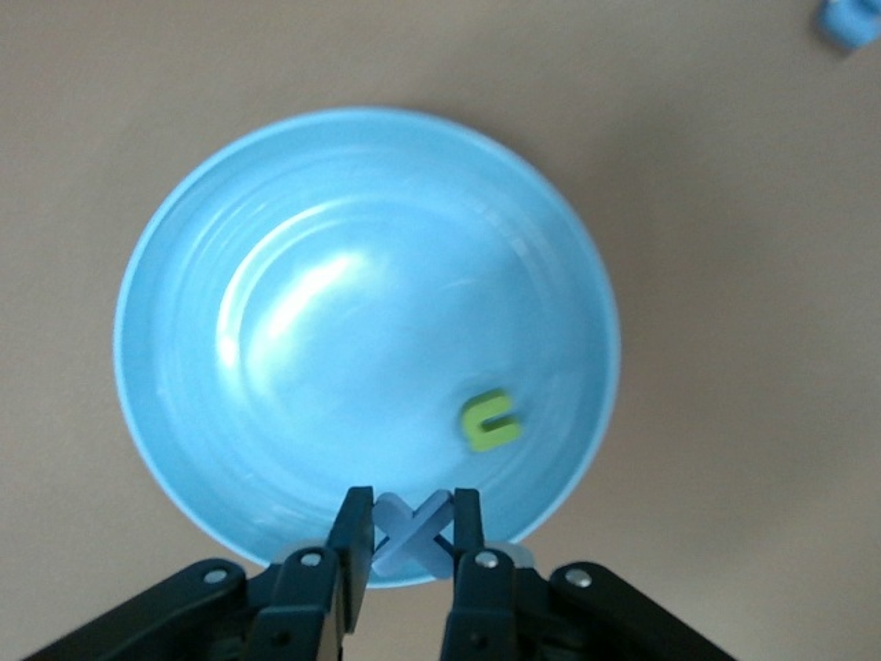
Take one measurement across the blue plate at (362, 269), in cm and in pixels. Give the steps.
True size ≈ 19.5 cm
Edges: (115, 354), (613, 307)
Size in pixels = √((613 − 115)² + (354 − 307)²) = 500 px
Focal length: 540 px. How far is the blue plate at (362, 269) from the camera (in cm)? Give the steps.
Distance from the camera = focal length × true size / size in pixels = 540 × 19.5 / 500 = 21.1 cm
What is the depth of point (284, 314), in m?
0.228
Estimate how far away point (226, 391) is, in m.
0.232
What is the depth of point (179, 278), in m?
0.213
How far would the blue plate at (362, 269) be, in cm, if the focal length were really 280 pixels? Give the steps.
Distance from the camera = focal length × true size / size in pixels = 280 × 19.5 / 500 = 10.9 cm
